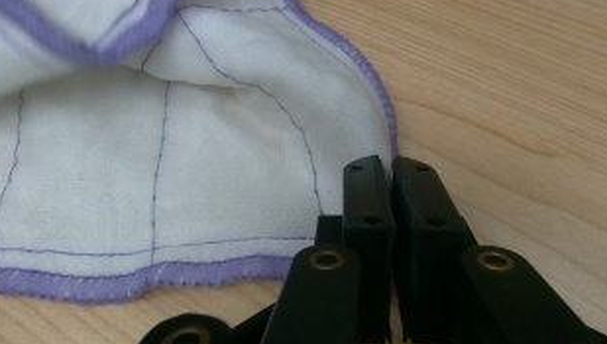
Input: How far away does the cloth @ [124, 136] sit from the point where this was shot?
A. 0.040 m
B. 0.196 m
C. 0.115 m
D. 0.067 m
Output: C
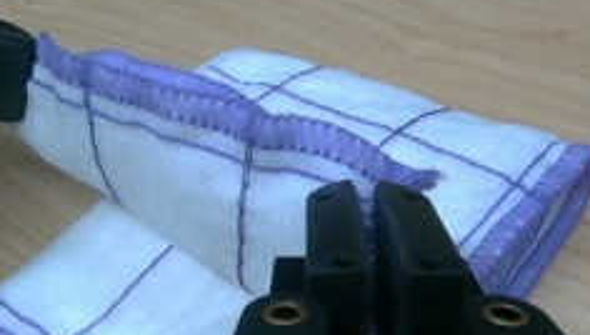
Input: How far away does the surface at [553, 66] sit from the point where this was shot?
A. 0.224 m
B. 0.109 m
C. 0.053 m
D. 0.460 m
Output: A
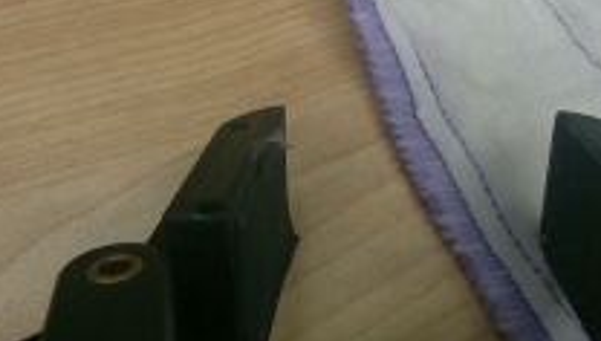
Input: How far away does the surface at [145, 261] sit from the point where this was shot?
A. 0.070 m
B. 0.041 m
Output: A
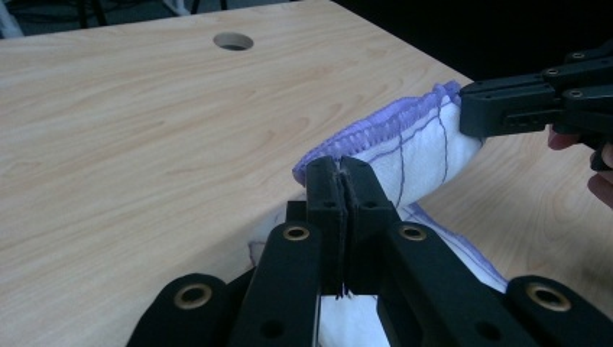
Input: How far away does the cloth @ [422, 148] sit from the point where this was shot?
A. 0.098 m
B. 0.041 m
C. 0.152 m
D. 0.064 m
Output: C
